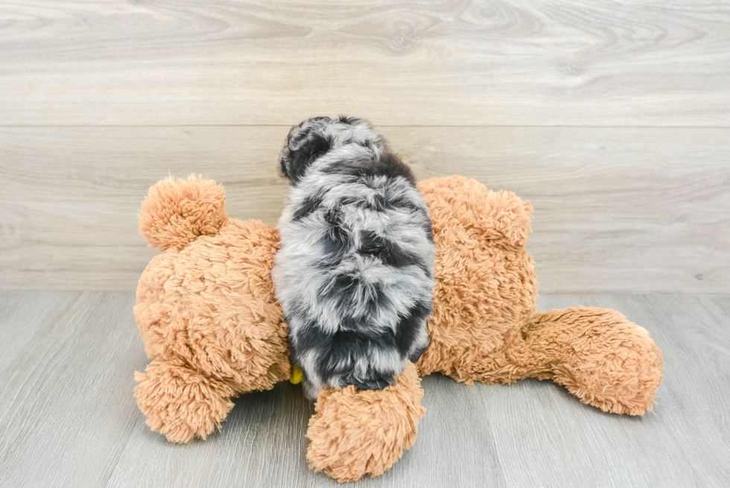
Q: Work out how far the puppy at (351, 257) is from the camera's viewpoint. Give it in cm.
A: 60.4cm, roughly.
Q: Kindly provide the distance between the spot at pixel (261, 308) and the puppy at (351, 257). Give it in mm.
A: The distance is about 106mm.
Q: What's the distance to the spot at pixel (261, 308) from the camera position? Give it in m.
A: It's roughly 0.646m from the lens.
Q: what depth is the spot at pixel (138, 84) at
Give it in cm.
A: The spot at pixel (138, 84) sits about 84.0cm away.
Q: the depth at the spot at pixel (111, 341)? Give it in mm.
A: Close to 832mm.
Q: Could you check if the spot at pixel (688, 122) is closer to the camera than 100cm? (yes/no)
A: yes
